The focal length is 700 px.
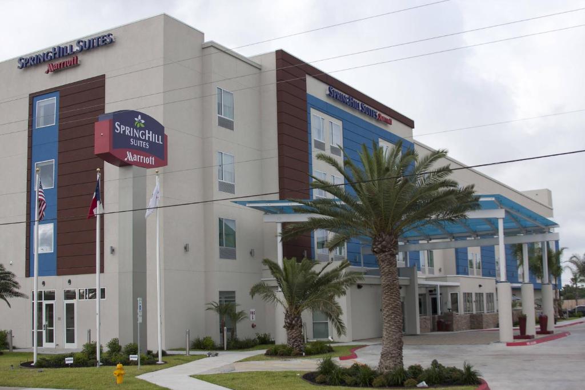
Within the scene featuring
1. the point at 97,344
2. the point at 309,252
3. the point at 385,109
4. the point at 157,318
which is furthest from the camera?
the point at 385,109

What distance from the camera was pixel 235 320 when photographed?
36.1 metres

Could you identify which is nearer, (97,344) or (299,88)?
(97,344)

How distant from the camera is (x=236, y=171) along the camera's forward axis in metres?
39.2

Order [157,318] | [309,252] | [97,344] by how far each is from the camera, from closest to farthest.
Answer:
[97,344], [157,318], [309,252]

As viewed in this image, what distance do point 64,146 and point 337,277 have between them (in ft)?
58.0

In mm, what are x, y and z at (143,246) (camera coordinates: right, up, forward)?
(-6977, -2401, 32875)

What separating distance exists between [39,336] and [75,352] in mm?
4242

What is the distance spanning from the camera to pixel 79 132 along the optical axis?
3800cm

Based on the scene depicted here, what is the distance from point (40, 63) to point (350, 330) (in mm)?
23118

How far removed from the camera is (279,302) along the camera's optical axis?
3425 centimetres

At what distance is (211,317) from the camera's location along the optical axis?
120ft

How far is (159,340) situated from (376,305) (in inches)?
687

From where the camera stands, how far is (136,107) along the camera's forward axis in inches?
1427

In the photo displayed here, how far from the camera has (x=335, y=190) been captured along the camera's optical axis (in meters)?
23.5

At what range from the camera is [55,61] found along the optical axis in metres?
39.8

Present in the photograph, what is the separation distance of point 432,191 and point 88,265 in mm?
20878

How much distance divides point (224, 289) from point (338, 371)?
1761cm

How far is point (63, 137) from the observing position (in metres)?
38.8

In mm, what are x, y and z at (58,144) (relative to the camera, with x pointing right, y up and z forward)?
(-12940, 2812, 38938)

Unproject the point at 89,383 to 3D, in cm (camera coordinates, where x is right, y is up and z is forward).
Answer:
(-625, -582, 2172)

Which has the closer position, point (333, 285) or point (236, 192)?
point (333, 285)

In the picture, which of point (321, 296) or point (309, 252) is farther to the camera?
point (309, 252)
